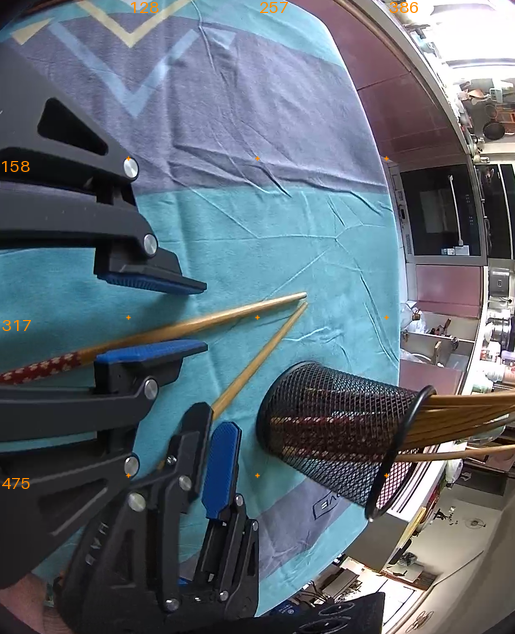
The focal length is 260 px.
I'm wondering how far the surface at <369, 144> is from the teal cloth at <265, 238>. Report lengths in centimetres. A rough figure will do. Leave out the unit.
18
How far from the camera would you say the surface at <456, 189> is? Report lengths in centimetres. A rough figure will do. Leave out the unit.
136
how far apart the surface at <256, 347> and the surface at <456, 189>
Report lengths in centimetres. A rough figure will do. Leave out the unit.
223
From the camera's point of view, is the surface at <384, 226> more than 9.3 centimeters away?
yes
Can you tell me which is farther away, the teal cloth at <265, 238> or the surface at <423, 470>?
surface at <423, 470>
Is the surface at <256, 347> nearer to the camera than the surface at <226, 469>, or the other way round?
surface at <226, 469>
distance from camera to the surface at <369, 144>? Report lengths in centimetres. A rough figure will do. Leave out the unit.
20
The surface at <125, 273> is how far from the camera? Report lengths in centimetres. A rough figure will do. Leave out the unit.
7
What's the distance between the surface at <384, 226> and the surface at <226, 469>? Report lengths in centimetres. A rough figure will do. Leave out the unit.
25
